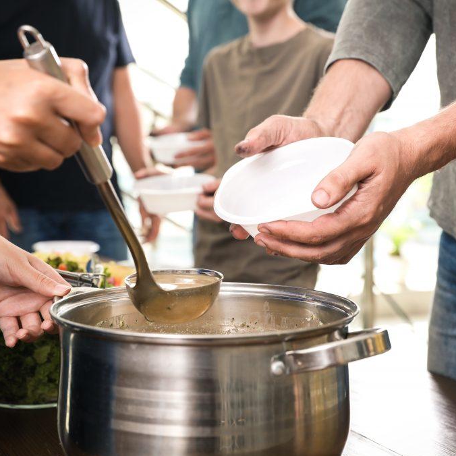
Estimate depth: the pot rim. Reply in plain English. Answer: In this image, the depth of the pot rim is roughly 30.0 inches.
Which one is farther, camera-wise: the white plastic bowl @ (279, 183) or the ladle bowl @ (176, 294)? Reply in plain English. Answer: When the white plastic bowl @ (279, 183) and the ladle bowl @ (176, 294) are compared by camera distance, the farther is the white plastic bowl.
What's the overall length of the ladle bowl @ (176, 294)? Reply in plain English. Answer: Tip to tip, the ladle bowl @ (176, 294) measures about 3.3 inches.
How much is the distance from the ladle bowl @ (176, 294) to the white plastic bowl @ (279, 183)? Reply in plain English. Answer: Measured point to point, the ladle bowl @ (176, 294) and the white plastic bowl @ (279, 183) are 9.0 inches apart.
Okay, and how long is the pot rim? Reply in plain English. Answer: Measured end to end, the pot rim is approximately 9.9 inches.
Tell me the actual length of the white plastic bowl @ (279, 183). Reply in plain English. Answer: The length of the white plastic bowl @ (279, 183) is about 6.4 inches.
